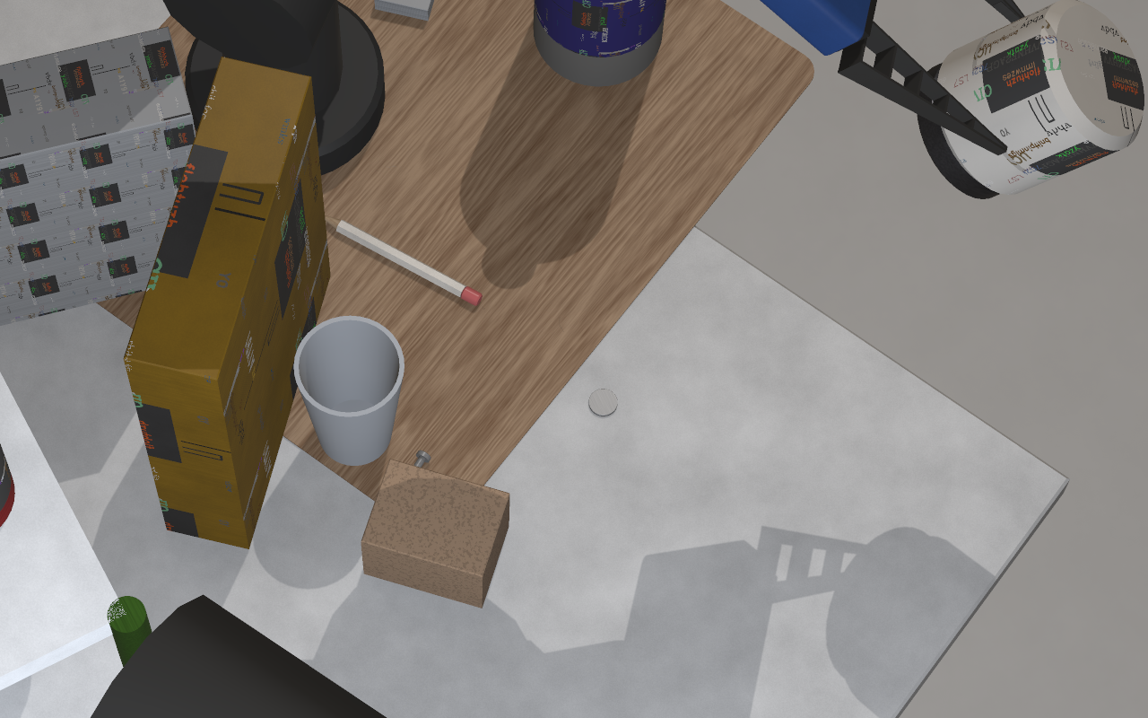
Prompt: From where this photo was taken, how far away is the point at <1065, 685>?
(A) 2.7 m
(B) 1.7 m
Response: A

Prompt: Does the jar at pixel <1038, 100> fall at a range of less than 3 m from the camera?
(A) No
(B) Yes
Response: B

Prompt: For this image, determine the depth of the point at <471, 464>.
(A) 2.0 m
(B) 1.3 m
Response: A

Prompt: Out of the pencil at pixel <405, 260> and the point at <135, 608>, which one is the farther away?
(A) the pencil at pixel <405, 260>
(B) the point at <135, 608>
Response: A

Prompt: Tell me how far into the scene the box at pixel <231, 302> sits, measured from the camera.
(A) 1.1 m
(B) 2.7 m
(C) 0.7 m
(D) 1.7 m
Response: D

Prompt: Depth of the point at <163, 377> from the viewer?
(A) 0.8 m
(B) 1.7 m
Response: B

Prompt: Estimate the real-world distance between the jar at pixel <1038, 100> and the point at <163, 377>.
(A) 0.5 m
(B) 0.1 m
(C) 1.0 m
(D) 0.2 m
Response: A

